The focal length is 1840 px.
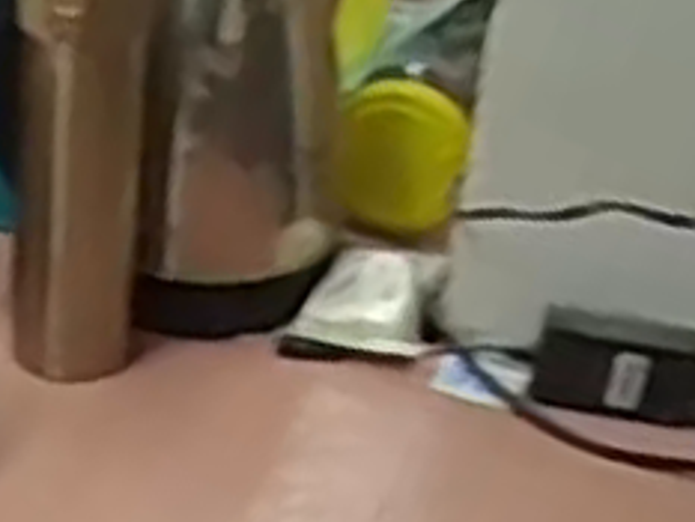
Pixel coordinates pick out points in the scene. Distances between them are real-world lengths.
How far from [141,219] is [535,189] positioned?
200 mm

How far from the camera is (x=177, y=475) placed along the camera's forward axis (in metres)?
0.89

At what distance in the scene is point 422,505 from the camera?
2.880 ft

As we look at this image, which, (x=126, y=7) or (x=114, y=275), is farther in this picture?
(x=114, y=275)

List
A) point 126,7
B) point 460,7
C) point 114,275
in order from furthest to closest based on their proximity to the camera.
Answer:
point 460,7, point 114,275, point 126,7

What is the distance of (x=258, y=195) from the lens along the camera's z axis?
1.04 metres

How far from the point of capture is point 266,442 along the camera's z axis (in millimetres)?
923

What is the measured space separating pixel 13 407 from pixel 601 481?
29.6 cm

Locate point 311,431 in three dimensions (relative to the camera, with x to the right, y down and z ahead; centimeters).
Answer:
(-1.8, 8.6, 93.3)

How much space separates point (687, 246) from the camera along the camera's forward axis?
0.92m

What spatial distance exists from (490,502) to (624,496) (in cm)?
7.1

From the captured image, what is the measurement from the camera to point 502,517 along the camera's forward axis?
0.88 meters

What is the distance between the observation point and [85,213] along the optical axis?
35.52 inches

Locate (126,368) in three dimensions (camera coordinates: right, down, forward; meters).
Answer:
(-0.113, 0.055, 0.936)

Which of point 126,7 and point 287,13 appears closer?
point 126,7

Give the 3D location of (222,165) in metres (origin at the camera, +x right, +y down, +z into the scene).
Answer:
(-0.069, -0.053, 1.020)

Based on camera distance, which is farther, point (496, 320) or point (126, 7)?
point (496, 320)

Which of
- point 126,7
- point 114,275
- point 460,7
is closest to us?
point 126,7

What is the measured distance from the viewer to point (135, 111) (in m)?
0.90

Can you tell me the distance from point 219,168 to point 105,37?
0.18 metres

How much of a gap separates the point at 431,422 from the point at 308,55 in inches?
8.06

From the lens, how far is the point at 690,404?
3.190ft

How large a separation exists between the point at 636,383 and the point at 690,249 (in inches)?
3.46
